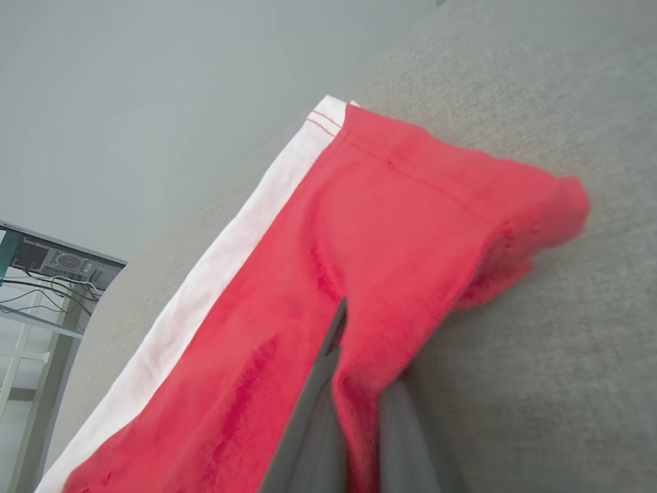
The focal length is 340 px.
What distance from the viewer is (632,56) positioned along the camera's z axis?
0.106 m

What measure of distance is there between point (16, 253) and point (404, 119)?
1.397 meters

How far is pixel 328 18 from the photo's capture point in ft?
1.367

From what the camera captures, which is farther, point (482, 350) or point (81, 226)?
point (81, 226)

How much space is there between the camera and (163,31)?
0.440 meters

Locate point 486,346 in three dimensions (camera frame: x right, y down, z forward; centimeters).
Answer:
(4.9, 3.1, 10.0)

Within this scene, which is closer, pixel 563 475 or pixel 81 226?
pixel 563 475

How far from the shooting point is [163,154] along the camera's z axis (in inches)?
24.14

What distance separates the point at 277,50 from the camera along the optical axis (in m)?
0.454

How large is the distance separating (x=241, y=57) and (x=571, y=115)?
457 millimetres

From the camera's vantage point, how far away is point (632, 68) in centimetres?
10.4

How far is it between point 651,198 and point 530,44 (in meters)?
0.099

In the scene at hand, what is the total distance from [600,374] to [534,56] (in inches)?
5.24

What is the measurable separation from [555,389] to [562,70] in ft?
0.398

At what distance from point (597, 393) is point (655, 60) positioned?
11.0cm

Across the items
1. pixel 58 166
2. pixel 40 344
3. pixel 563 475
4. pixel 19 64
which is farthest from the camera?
pixel 40 344

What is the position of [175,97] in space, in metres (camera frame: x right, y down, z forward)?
(-0.228, -0.223, 0.521)

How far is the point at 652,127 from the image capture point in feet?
0.299

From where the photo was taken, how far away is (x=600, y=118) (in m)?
0.104

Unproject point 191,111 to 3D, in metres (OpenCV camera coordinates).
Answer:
(-0.213, -0.210, 0.541)

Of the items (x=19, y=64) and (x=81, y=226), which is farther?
(x=81, y=226)

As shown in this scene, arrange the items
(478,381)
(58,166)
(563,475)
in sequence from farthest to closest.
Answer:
(58,166) > (478,381) > (563,475)

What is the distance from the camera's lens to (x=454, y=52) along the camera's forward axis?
182 mm
